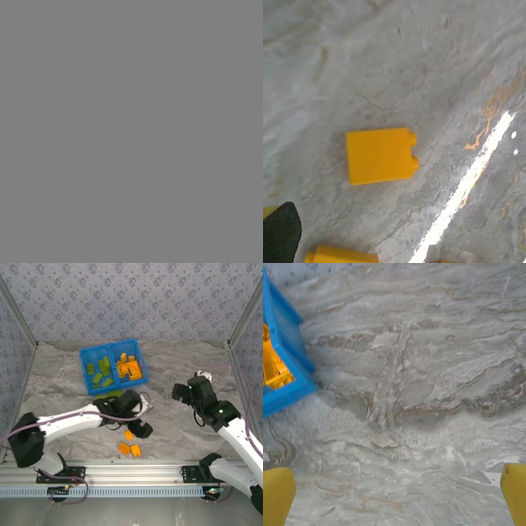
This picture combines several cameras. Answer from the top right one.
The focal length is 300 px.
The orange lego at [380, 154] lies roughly 0.092 m from the fingertips.
